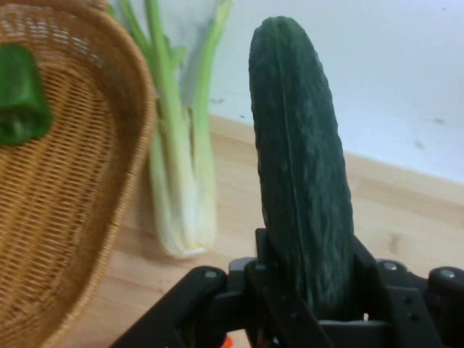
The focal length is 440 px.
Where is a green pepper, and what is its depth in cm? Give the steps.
Location: (22, 94)
Endpoints: (26, 48), (26, 142)
Size in the image = 142 - 48 = 94 px
Real size ≈ 8.6 cm
Depth = focal length * real size / size in the image = 440 * 8.6 / 94 = 40.3 cm
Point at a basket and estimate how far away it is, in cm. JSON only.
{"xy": [80, 217], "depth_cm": 40.7}
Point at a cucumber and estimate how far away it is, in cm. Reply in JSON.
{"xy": [301, 159], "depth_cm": 13.9}
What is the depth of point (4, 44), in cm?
39.8
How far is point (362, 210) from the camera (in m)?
0.427
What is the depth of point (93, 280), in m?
0.328
